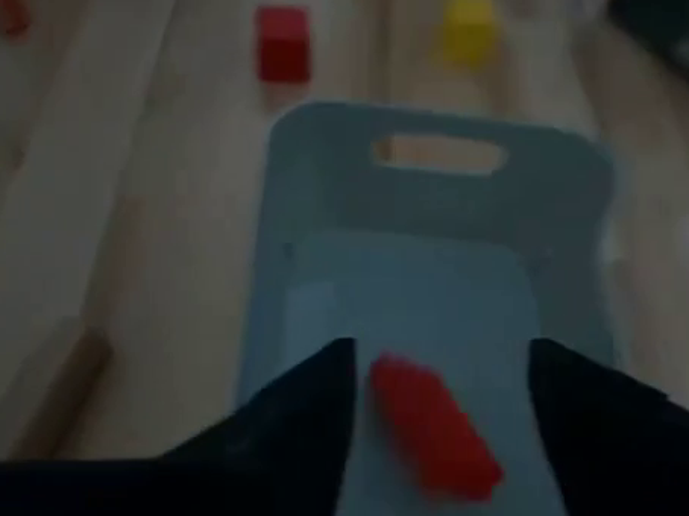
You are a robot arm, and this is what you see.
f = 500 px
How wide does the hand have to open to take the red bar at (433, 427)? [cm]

3.1cm

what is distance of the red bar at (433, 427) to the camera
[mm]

187mm

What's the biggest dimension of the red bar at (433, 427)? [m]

0.068m

